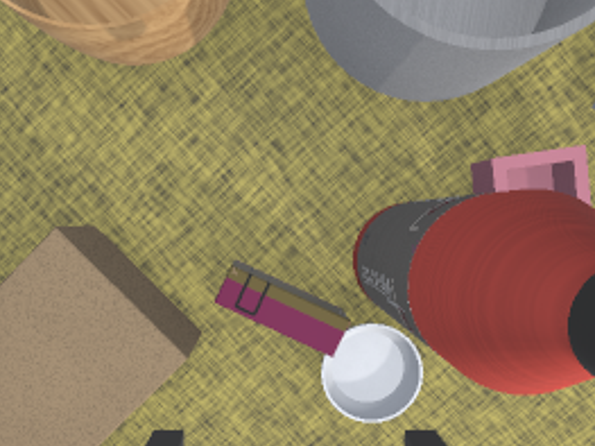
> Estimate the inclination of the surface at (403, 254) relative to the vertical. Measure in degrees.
0 deg
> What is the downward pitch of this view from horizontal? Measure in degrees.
86 deg
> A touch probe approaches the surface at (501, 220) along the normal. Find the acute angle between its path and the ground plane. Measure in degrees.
28 deg
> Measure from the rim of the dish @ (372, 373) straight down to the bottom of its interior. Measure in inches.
0.5 inches
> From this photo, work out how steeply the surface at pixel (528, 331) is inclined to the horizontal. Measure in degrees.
62 deg
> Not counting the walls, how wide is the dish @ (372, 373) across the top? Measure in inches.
2.1 inches
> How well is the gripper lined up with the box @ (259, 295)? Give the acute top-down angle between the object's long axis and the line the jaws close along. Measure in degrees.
25 deg
